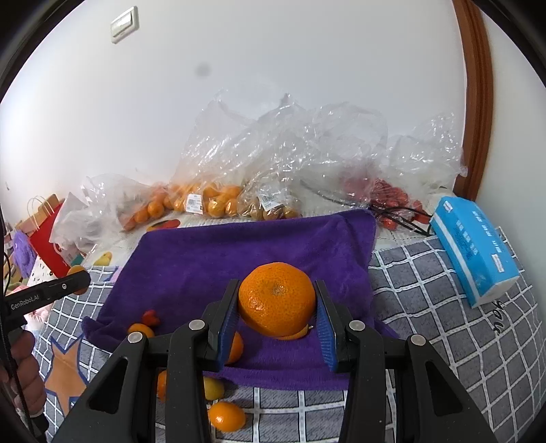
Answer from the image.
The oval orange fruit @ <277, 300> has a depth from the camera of 9.3 cm.
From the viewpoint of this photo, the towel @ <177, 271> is 28.6 cm away.
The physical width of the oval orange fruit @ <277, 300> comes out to 3.7 cm.
